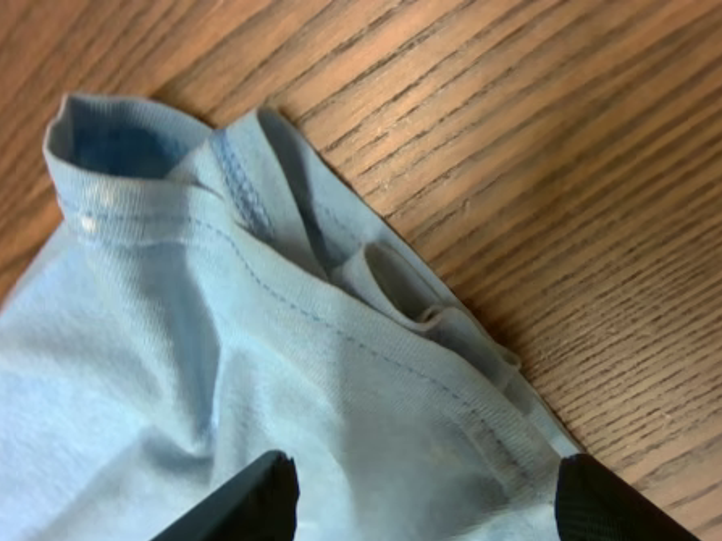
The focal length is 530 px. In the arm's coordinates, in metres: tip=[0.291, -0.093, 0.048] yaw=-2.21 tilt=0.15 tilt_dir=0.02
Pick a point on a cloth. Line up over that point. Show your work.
Cloth: at (226, 325)
Going straight down, the gripper lands at: (440, 375)
Error right in the image ≈ -0.057 m
Error up in the image ≈ 0.010 m
Image right, in the arm's axes = (cos(yaw), sin(yaw)) = (cos(-2.21), sin(-2.21)) = (-0.597, -0.803)
Image up, in the arm's axes = (-sin(yaw), cos(yaw)) = (0.803, -0.597)
Move = error right * image right + error up * image up = -0.057 * (-0.597, -0.803) + 0.010 * (0.803, -0.597) = (0.042, 0.040) m
New position = tip + move = (0.291, -0.093) + (0.042, 0.040) = (0.333, -0.053) m
Distance to move = sqrt(0.042^2 + 0.040^2) = 0.058 m
Lined up before moving (within 0.02 m)? 0.058 >= 0.02, so no
